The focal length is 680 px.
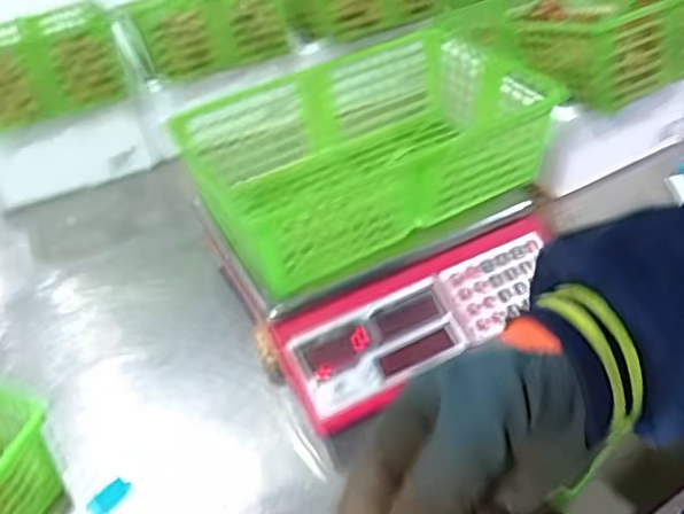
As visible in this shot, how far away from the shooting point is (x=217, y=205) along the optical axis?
720 mm

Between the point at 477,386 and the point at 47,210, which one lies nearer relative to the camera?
the point at 477,386

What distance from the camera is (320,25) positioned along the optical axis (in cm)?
92.3

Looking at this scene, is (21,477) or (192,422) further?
(192,422)

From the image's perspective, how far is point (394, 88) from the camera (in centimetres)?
77.9

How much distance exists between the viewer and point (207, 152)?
2.318ft

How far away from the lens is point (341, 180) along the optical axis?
0.737 metres

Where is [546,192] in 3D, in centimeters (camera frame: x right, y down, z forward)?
(25.1, -7.9, 83.8)

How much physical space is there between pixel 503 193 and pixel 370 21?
0.359 metres

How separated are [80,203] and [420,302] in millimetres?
533

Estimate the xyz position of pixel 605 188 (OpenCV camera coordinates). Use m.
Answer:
(0.338, -0.088, 0.877)

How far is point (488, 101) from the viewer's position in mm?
766

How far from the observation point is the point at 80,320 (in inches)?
30.88

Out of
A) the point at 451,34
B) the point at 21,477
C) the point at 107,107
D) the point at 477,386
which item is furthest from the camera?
the point at 107,107

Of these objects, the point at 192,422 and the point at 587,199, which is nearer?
the point at 192,422

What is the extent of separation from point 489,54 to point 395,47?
4.15 inches

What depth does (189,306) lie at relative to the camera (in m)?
0.780

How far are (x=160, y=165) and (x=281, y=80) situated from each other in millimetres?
345

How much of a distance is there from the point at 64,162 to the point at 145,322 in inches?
13.99

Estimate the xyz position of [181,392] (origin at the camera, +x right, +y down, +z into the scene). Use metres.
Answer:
(-0.166, 0.141, 0.711)

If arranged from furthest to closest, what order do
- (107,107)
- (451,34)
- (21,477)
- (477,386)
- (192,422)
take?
(107,107) > (451,34) > (192,422) > (21,477) > (477,386)

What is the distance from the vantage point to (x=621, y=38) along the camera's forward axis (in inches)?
27.64

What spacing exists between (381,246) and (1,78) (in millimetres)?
499
